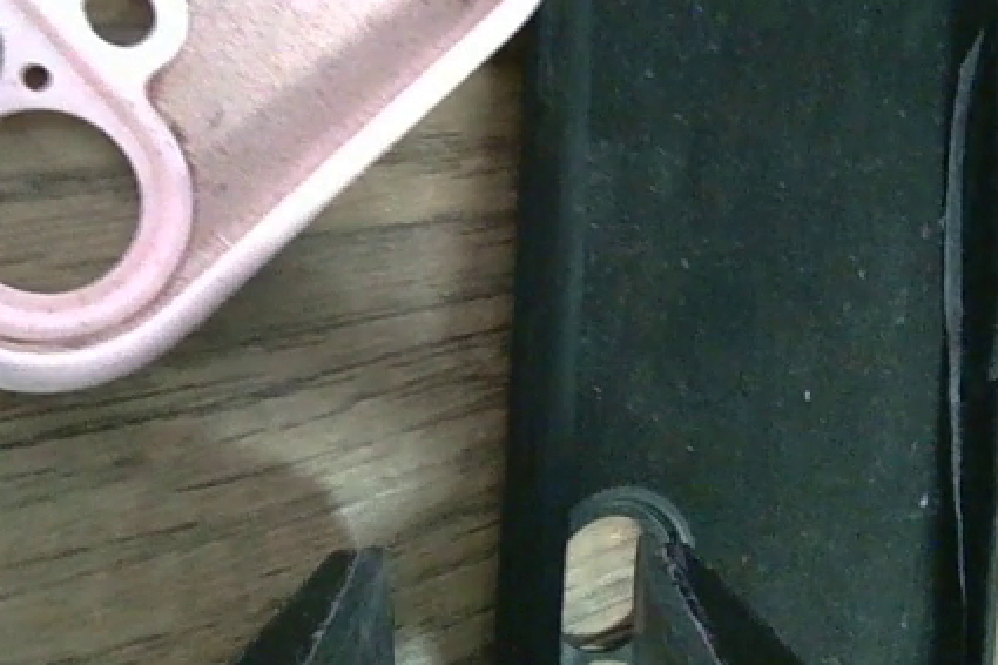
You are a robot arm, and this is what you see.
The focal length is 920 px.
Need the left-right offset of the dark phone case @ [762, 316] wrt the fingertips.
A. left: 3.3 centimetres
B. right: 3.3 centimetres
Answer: B
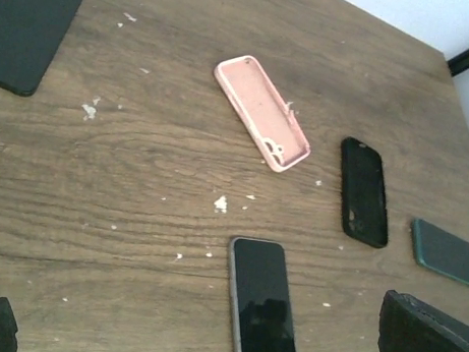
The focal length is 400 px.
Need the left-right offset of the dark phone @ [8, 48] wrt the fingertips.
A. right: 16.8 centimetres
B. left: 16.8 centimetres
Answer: B
